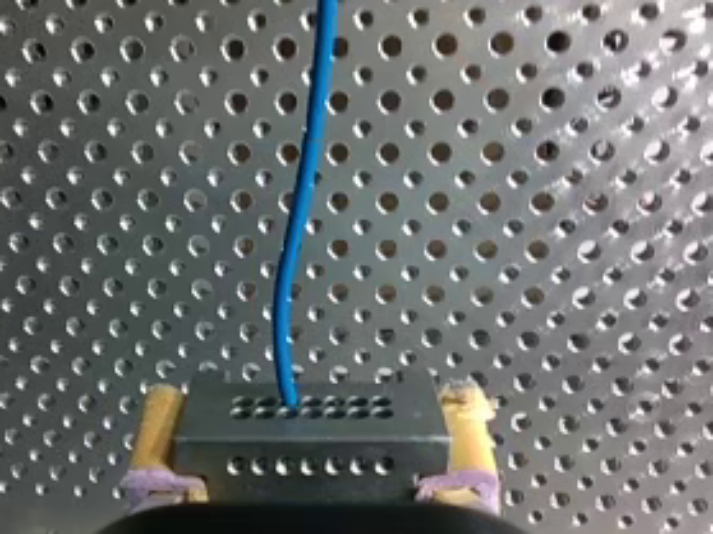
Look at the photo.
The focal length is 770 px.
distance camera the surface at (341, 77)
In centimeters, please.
30.1 cm
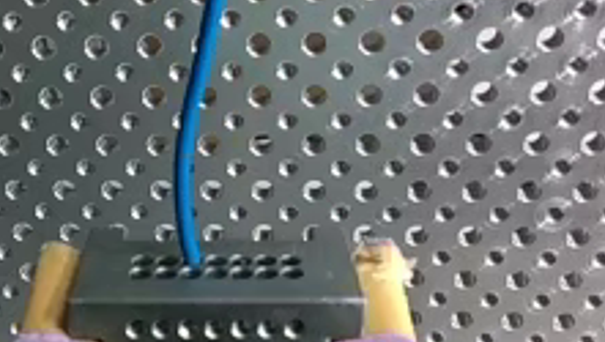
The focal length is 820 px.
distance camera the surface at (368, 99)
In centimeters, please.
31.0 cm
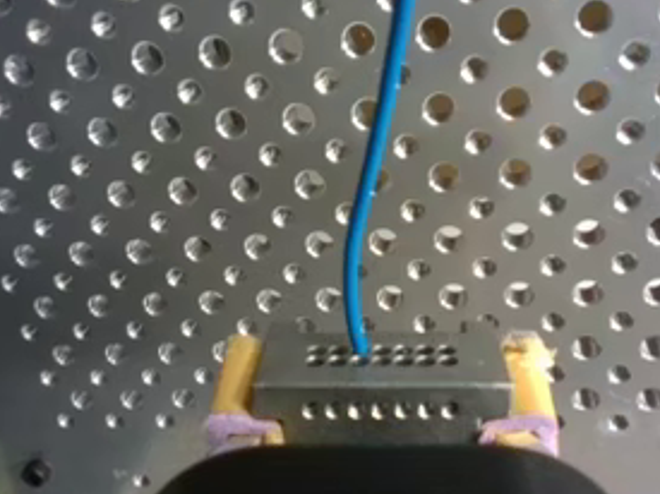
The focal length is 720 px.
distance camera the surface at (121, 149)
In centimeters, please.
22.2 cm
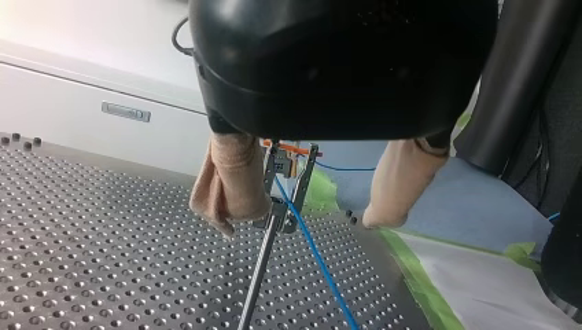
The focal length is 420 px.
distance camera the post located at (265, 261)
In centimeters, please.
29.1 cm
